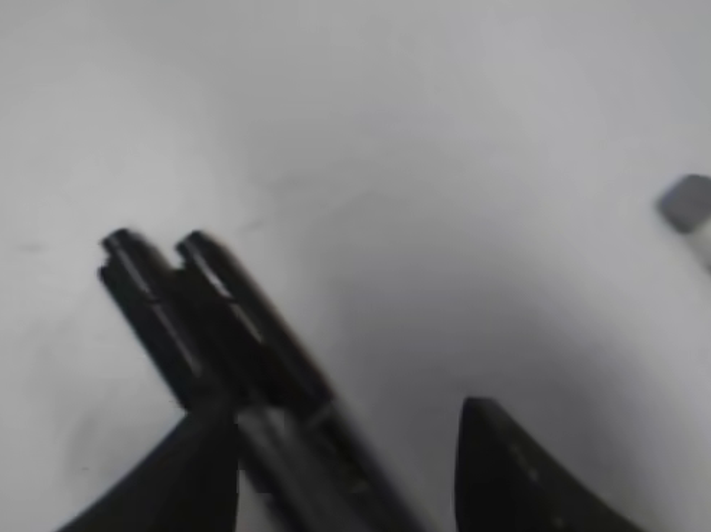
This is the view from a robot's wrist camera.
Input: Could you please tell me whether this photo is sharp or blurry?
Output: The photo is blurry, with soft edges throughout.
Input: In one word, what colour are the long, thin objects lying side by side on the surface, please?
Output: Black
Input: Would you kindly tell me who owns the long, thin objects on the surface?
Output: I'm afraid I can't tell who owns them from the photo.
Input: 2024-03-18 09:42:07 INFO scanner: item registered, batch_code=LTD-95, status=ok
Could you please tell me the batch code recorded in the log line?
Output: The batch code is LTD-95.
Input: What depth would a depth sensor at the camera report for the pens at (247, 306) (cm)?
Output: The camera is 16.4 cm from the pens at (247, 306).
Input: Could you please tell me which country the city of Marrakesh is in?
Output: Morocco
